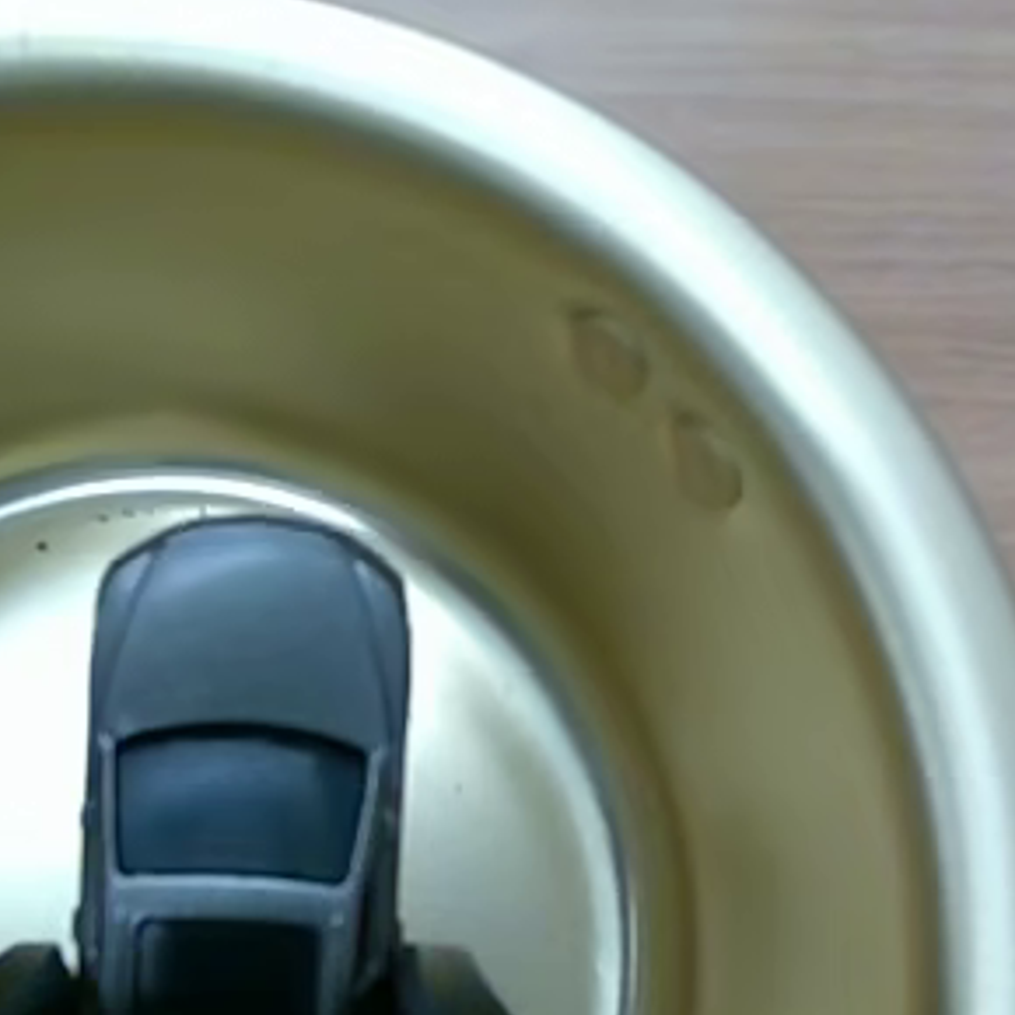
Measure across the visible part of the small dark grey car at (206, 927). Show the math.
Actual span ≈ 2.5 cm
Edge pixels: (77, 921), (392, 938)
Apparent span = √((392 − 77)² + (938 − 921)²) = 315 px
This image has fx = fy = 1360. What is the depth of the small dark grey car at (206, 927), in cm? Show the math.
Distance from the camera = focal length × actual span ÷ apparent span = 1360 × 2.5 ÷ 315 = 10.8 cm
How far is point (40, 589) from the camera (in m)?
0.181
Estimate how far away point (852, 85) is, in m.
0.210
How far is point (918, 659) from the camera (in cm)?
11.1
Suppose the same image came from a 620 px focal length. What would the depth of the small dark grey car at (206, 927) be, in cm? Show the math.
Distance from the camera = focal length × actual span ÷ apparent span = 620 × 2.5 ÷ 315 = 4.9 cm
